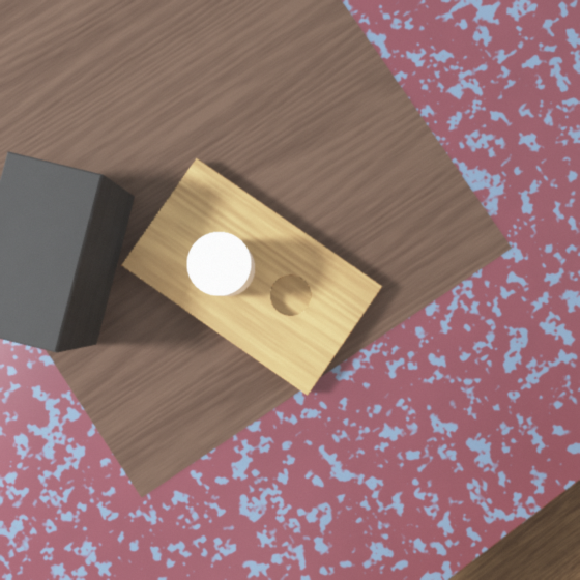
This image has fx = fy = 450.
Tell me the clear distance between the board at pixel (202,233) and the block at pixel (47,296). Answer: 0.006 m
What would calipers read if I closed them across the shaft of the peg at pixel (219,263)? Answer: 0.036 m
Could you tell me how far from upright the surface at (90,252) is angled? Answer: 0°
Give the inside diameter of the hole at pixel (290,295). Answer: 0.026 m
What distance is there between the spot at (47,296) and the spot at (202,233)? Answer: 0.096 m
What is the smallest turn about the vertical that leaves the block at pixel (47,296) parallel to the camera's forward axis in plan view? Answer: 15°
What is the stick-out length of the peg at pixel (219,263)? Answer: 0.031 m
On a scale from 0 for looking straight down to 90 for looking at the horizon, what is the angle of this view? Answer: 2°
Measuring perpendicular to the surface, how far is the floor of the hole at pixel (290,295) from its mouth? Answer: 0.006 m
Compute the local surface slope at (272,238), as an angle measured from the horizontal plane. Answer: 0°
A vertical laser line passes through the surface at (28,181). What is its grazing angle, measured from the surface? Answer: 90°
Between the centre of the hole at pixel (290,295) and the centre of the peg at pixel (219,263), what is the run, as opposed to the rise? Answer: 0.044 m
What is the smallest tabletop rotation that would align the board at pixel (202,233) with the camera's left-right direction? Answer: 35°
